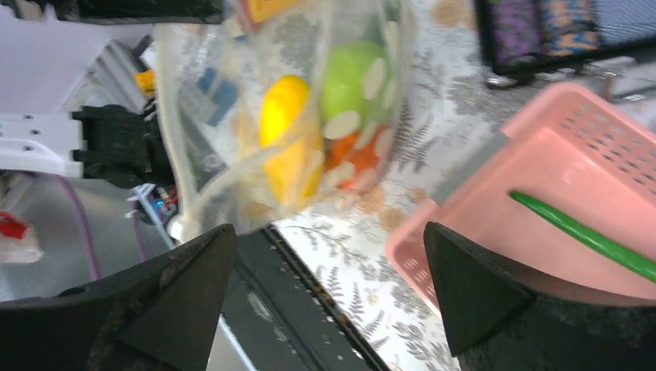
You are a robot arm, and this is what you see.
<question>how far left-right is the bag at x=232, y=116 relative to the hand
I need it in centimeters.</question>
<answer>It comes to 14.4cm to the left.</answer>
<question>Lateral shift needed to align the end effector with the pink basket at x=541, y=178 (centimeters)?</question>
<answer>Should be 21.2cm to the right.</answer>
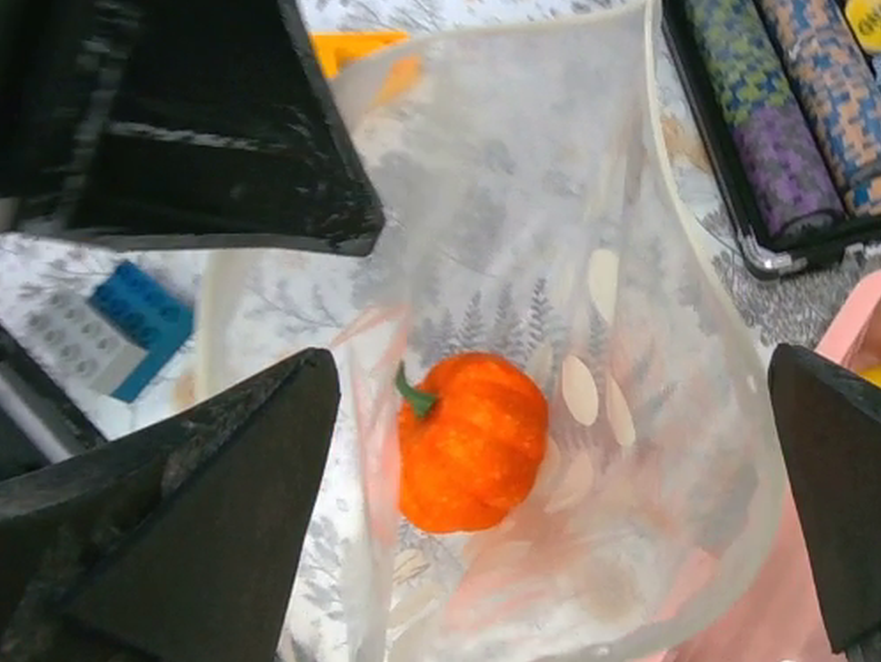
<question>how far left-right is the zip-top bag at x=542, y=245 relative to the hand
I need it in centimeters.</question>
<answer>It comes to 0.7cm to the left.</answer>
<question>Lateral shift needed to align the end effector with the pumpkin (centimeters)?</question>
<answer>Should be 3.8cm to the left.</answer>
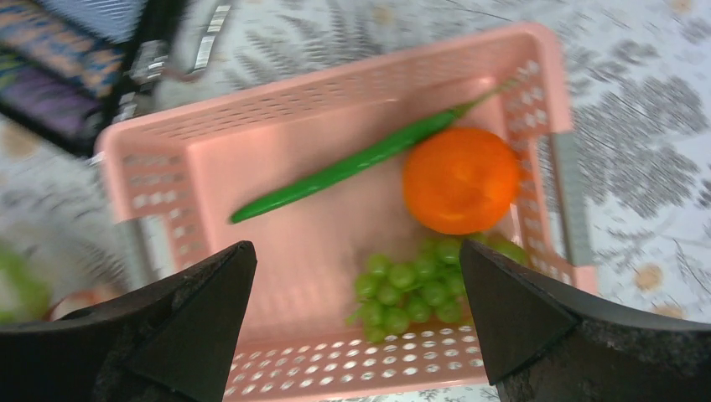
<question>how far left-right is the basket at x=293, y=368 relative to the hand
I need it in centimeters.</question>
<answer>It comes to 4.9cm to the left.</answer>
<question>Lateral shift needed to align the end effector with the long green pod at x=344, y=172 (centimeters)?</question>
<answer>Should be 1.1cm to the left.</answer>
